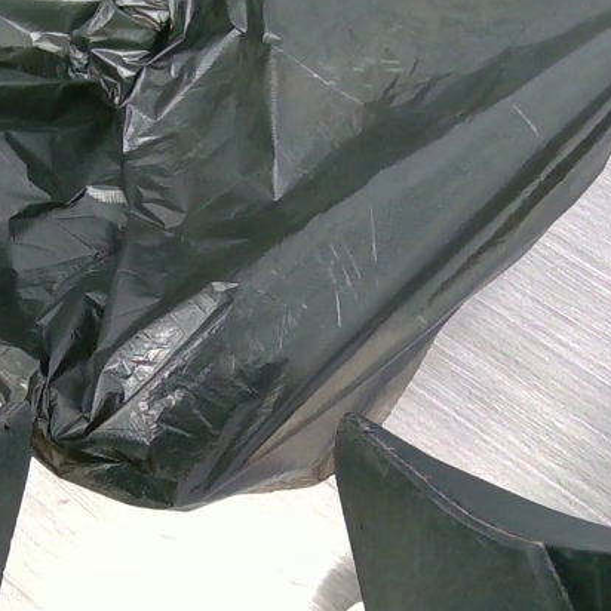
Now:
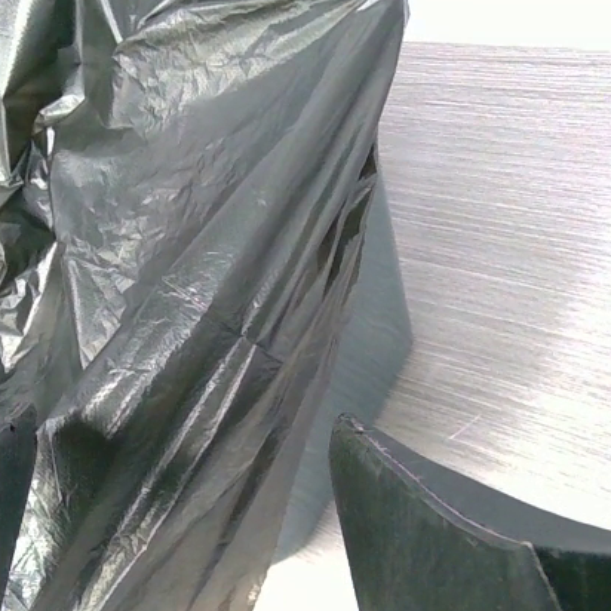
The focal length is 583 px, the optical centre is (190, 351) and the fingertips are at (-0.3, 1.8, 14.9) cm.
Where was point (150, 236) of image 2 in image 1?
[388, 65]
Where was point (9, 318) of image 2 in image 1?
[151, 95]
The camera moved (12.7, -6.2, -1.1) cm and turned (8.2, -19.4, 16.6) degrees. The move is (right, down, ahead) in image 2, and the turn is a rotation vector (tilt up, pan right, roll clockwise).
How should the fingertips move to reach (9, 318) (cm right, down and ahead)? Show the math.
Match in image 1: (151, 95)
Lens distortion: small
With the camera's turn undone = (151, 95) rotated by (-8.2, 19.4, -16.6) degrees = (288, 178)
Parallax in x = 288 - 9 = 279 px
Pixels from centre = 288 - 190 = 98 px
Depth = (focal length * move right - pixels from centre * move ahead) / parallax = (583 * 12.7 - 98 * (-1.1)) / 279 = (7404.1 - (-107.8)) / 279 = 7511.9 / 279 = 26.9 cm
Right of the camera = (x - centre x) * depth / focal length = (9 - 190) * 26.9 / 583 = -8.4 cm
Down from the camera = (y - centre y) * depth / focal length = (318 - 351) * 26.9 / 583 = -1.5 cm
Offset = (right, down, depth) - fingertips = (-8.4, -1.5, 26.9) - (-0.3, 1.8, 14.9) = (-8.1, -3.3, 12.0) cm
Would the fingertips close on that exact spot? no
